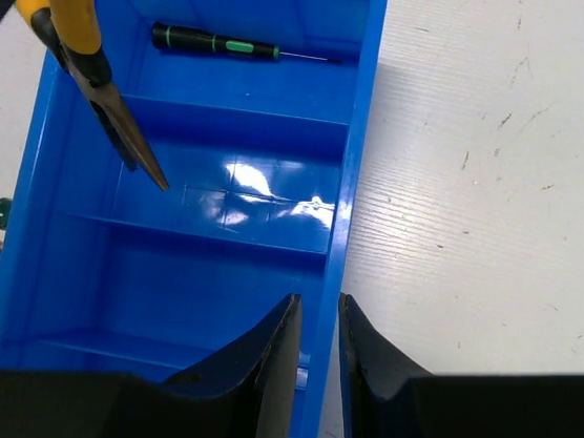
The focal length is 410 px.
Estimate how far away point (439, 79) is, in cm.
32.0
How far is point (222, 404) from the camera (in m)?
0.047
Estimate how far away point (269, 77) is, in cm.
32.4
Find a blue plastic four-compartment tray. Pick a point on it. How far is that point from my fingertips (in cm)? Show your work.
Where the fingertips would meet: at (318, 304), depth ≈ 14.9 cm
Blue plastic four-compartment tray: at (352, 158), depth ≈ 23.3 cm
Ahead = object depth − fingertip depth = 23.3 − 14.9 = 8.4 cm
Right of the fingertips ≈ 1.5 cm
Down from the fingertips ≈ -7.3 cm
Distance = √(ahead² + right² + down²) = √(8.4² + 1.5² + (-7.3)²) = 11.2 cm
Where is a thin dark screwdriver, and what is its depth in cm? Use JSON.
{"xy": [216, 43], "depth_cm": 31.4}
